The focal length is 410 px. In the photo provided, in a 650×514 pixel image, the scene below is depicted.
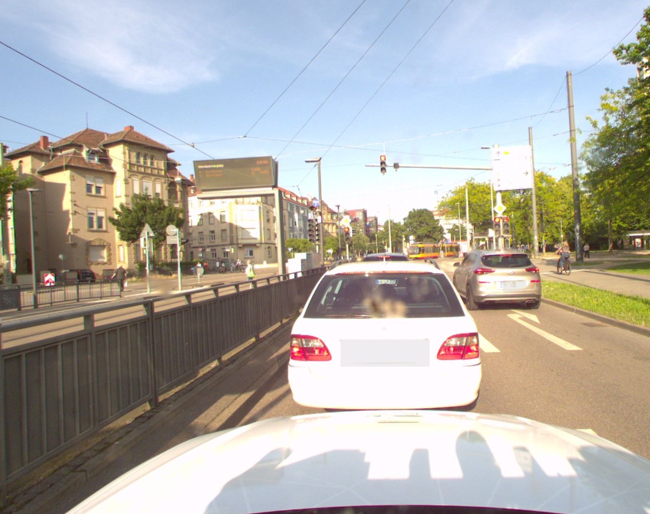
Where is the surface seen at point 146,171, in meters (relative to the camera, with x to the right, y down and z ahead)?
(-20.90, -10.15, 53.51)

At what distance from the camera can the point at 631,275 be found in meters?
15.2

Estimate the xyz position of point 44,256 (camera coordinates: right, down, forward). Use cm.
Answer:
(-3038, -12, 5097)

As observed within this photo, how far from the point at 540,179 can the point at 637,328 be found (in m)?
45.1

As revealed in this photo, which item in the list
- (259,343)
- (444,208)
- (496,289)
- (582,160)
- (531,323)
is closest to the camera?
(259,343)

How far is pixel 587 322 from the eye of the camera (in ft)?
27.2

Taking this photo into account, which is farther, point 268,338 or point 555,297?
point 555,297

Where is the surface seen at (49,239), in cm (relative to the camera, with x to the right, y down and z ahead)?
(-2981, -192, 5076)

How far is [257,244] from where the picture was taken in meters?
78.2

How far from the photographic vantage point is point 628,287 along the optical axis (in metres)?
11.9

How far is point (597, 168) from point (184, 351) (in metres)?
23.4

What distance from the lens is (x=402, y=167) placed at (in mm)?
18955

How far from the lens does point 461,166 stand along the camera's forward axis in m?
18.5

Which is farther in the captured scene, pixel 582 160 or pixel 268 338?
pixel 582 160

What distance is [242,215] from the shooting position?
77.5 meters

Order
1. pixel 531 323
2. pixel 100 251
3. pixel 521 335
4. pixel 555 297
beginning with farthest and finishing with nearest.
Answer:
1. pixel 100 251
2. pixel 555 297
3. pixel 531 323
4. pixel 521 335

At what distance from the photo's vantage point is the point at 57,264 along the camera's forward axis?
49931mm

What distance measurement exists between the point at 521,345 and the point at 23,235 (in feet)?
189

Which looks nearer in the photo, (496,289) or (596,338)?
(596,338)

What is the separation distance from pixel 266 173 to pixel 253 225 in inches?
2757

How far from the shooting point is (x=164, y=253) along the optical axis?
54.9 m

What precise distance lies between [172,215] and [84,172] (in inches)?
447

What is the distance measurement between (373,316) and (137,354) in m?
2.04
